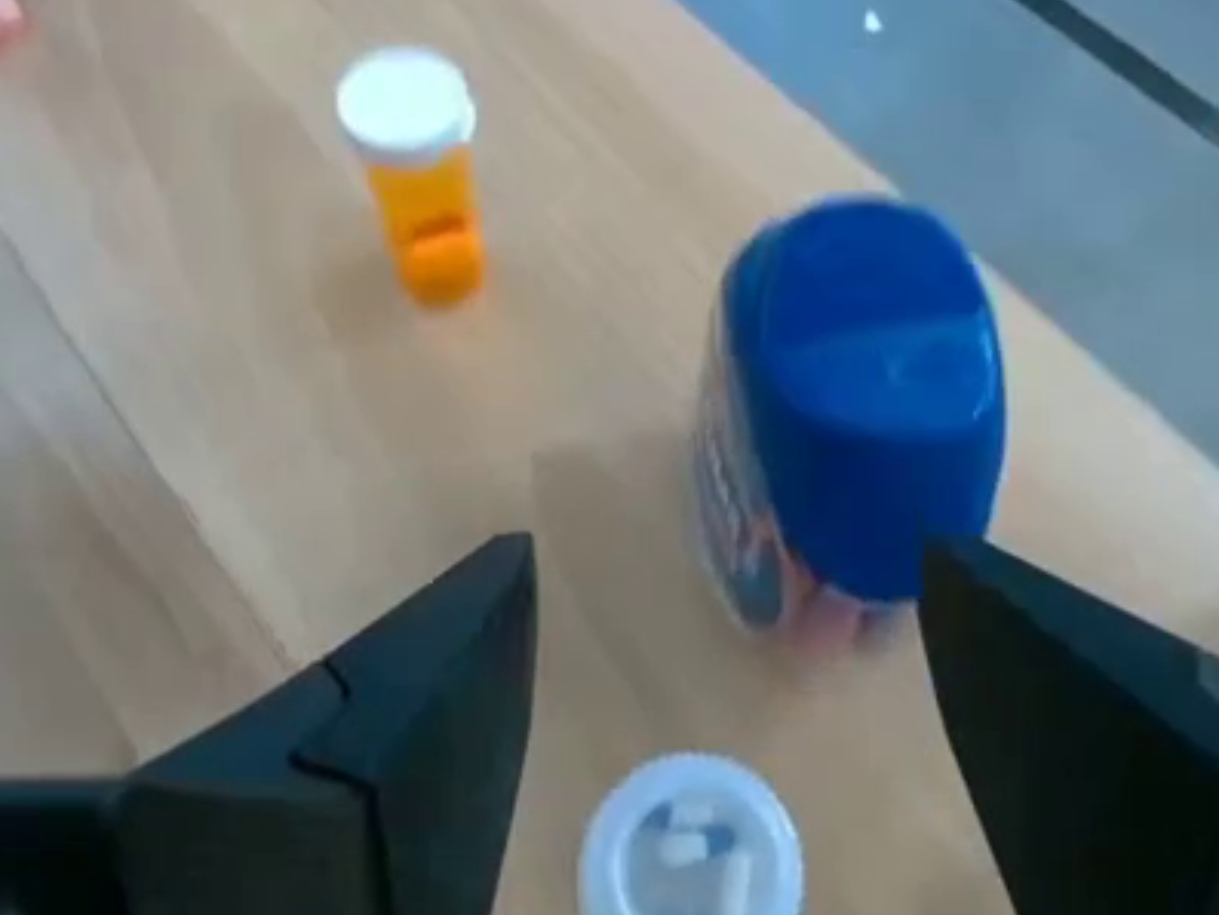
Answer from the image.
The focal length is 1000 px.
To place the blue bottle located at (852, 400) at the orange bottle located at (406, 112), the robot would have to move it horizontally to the left in the image.
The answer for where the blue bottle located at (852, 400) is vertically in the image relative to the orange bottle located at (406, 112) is down.
